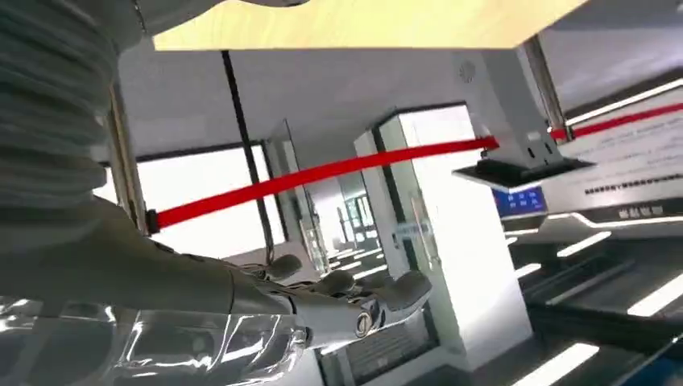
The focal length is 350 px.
The actual distance between the spot at (512, 231) and the spot at (431, 307) is close to 6.51 metres.
Measured from the camera, the spot at (194, 102) is 2.22 metres away.
For the spot at (512, 231) versus the spot at (431, 307), the deeper object is the spot at (512, 231).
Given the spot at (305, 20) and the spot at (498, 40), the farther one from the lens is the spot at (498, 40).
